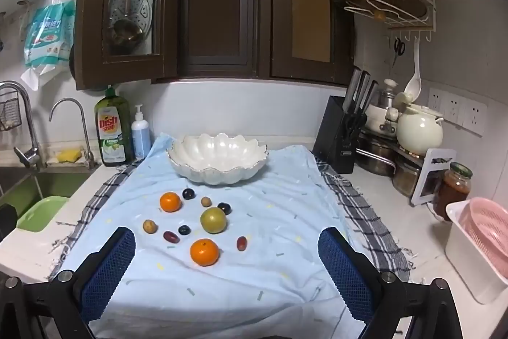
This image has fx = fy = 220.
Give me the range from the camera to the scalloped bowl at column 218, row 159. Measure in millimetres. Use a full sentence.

In camera coordinates, the scalloped bowl at column 218, row 159 has a depth of 704 mm.

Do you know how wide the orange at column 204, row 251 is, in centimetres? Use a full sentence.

The breadth of the orange at column 204, row 251 is about 4.6 cm.

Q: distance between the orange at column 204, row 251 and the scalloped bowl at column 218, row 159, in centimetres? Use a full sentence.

The real-world distance between the orange at column 204, row 251 and the scalloped bowl at column 218, row 159 is approximately 40.6 cm.

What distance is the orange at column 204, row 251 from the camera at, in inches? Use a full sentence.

The distance between the lens and the orange at column 204, row 251 is 12.8 in.

